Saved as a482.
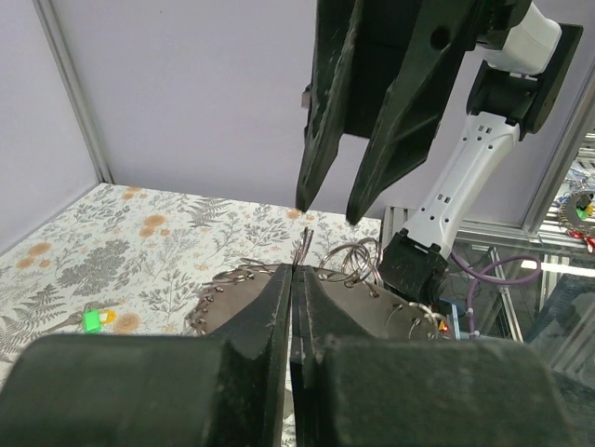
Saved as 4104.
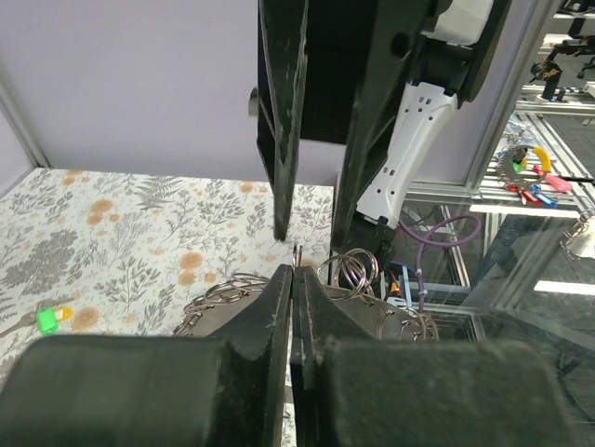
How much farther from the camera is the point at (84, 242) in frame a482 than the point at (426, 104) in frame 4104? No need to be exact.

25 centimetres

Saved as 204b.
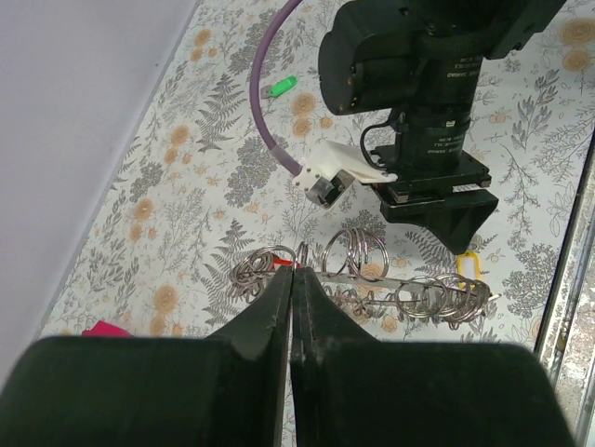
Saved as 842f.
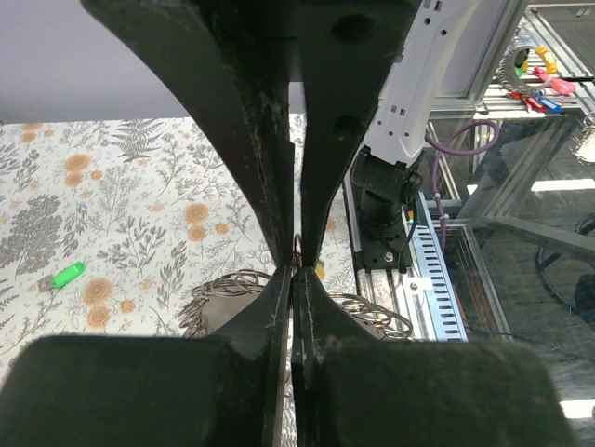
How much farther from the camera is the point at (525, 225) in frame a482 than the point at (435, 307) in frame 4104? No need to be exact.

17 centimetres

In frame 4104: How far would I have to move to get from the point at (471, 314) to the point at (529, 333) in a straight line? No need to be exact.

9 centimetres

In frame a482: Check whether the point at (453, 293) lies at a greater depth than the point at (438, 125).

yes

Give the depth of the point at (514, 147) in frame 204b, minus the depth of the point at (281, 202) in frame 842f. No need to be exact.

29 centimetres

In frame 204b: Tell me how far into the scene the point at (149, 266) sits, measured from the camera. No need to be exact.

58 centimetres

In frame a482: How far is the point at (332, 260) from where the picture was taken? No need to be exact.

68 centimetres

